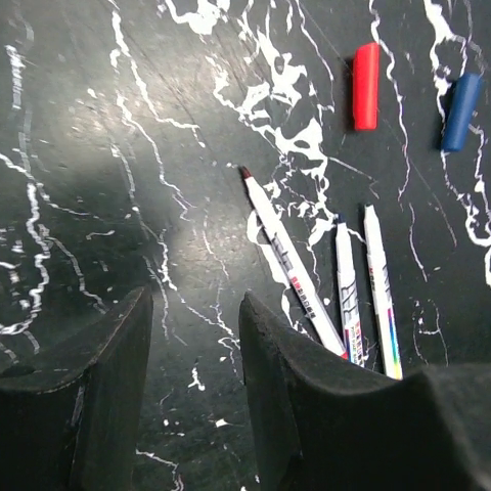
Question: Which direction, right or left, would the blue cap seen at (x=467, y=87) need to go to end up on the other side of the white pen seen at (x=277, y=234) as seen by the camera?
Answer: left

Question: Which is horizontally closer to the left edge of the image, the white pen seen at (x=277, y=234) or the blue cap seen at (x=467, y=87)?
Answer: the white pen

Question: If the photo is trimmed a little at a time from the bottom, which of the white pen seen at (x=277, y=234) or the red cap seen at (x=365, y=61) gets cut off first?
Answer: the white pen

Question: With pixel rows counted downward from the top edge, which has the smaller row number, the white pen seen at (x=277, y=234) or the red cap seen at (x=365, y=61)?
Answer: the red cap

Question: Bucketing x into two bins where bin 0 is the left half, which does the red cap seen at (x=365, y=61) fall in, column 1 or column 0?
Answer: column 1

